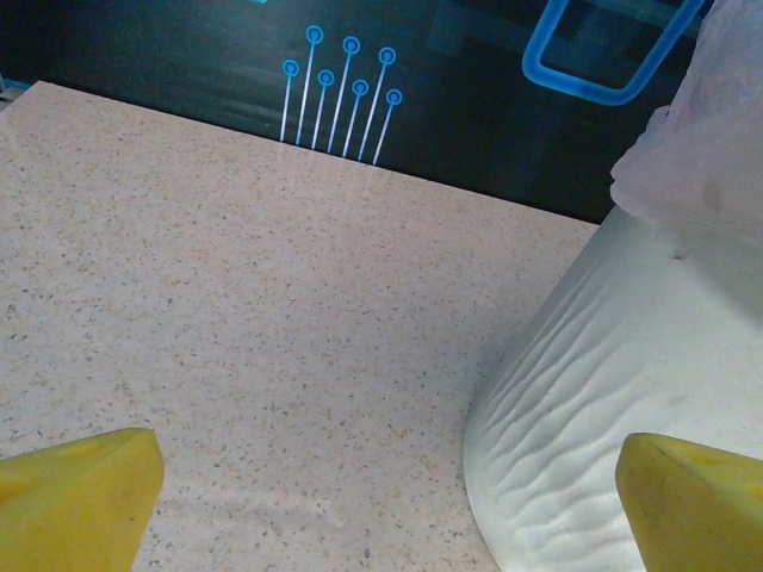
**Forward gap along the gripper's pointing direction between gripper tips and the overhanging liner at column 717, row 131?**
approx. 3.2 in

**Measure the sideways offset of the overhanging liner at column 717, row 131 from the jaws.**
3.9 in to the right

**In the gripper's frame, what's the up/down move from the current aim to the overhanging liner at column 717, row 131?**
2.0 in up

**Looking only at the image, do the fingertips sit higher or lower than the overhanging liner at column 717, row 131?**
lower

